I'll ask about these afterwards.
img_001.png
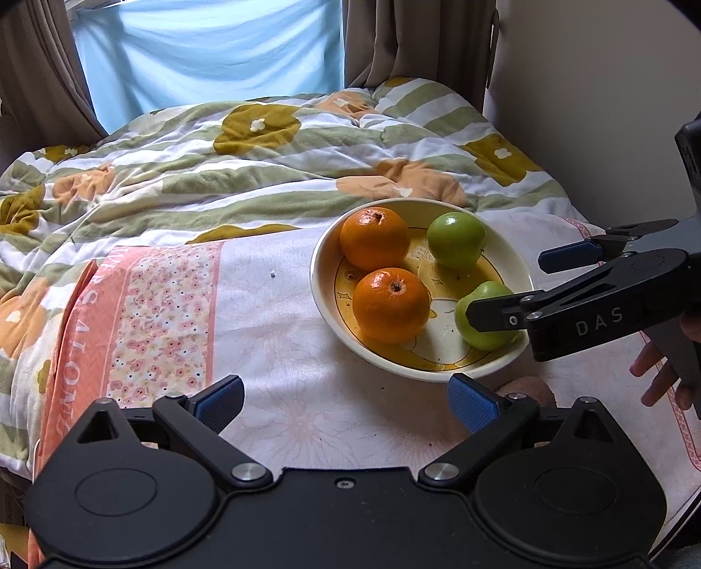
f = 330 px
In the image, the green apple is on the right.
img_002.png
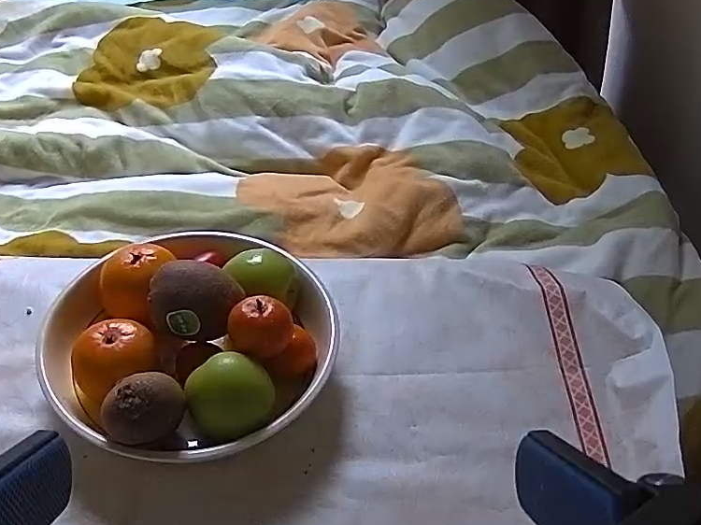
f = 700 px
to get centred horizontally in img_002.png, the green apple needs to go right.
